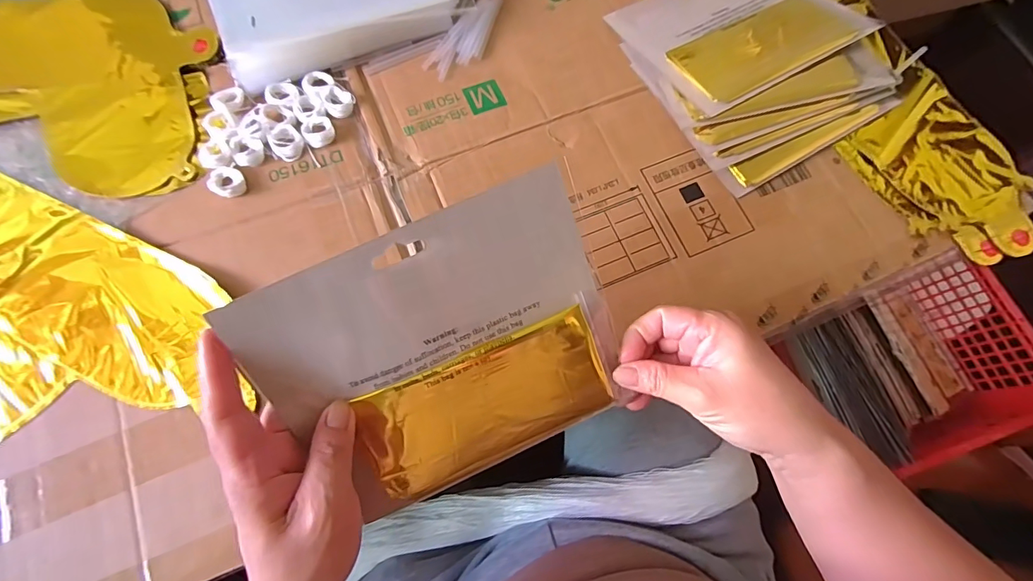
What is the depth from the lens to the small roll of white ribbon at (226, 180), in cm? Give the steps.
Edges: (205, 182), (246, 182)
Physical size across the view ≈ 3.4 cm
Apparent size = 246 - 205 = 41 px
Focal length ≈ 450 px
Depth = focal length · physical size / apparent size = 450 · 3.4 / 41 = 37.3 cm
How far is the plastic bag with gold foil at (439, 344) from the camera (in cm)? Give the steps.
Edges: (249, 382), (581, 235)
Physical size across the view ≈ 21.2 cm
Apparent size = √((581 - 249)² + (382 - 235)²) = 363 px
Depth = focal length · physical size / apparent size = 450 · 21.2 / 363 = 26.3 cm
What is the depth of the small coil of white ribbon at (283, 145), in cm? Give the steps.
Edges: (275, 126), (297, 159)
Physical size across the view ≈ 3.5 cm
Apparent size = √((297 - 275)² + (159 - 126)²) = 40 px
Depth = focal length · physical size / apparent size = 450 · 3.5 / 40 = 39.4 cm
